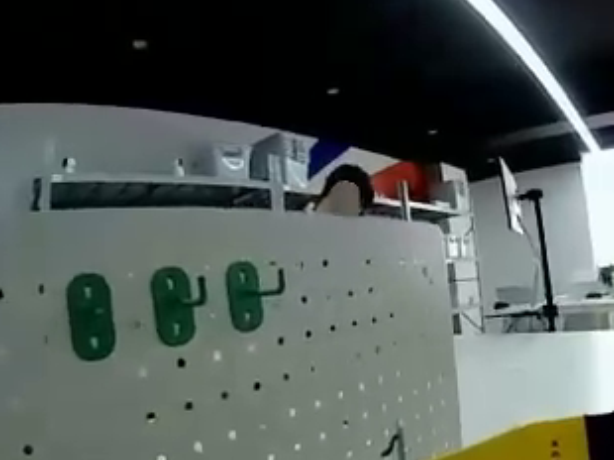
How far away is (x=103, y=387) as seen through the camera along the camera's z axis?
19.6cm

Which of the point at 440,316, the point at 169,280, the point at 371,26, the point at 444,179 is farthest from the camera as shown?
the point at 444,179

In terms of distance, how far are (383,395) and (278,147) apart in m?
2.839

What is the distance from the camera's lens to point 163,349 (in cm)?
22.5

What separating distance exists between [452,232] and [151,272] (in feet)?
15.535

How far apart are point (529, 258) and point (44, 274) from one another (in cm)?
544.4

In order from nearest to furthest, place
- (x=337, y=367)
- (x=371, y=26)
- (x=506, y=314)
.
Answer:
(x=337, y=367), (x=506, y=314), (x=371, y=26)

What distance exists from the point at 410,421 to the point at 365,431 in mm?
70

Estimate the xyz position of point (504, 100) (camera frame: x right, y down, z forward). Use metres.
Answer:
(1.981, -1.479, 3.986)

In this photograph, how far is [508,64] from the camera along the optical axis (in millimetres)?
3364

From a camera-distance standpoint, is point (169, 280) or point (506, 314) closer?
point (169, 280)

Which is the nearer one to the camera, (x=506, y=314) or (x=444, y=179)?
(x=506, y=314)

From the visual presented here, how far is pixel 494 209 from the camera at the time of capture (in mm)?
5234

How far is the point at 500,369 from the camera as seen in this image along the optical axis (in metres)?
1.160

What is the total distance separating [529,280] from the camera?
472.6 cm

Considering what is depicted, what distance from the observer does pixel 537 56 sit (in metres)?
2.610

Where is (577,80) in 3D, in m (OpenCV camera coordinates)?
(2.623, -1.728, 3.514)

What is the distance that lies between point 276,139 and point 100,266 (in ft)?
9.764

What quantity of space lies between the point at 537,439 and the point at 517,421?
789 mm

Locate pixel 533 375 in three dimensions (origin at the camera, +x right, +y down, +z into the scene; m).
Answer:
(0.643, 0.401, 1.016)

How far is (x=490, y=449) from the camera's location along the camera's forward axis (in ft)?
0.289

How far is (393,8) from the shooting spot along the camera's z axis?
2665 mm
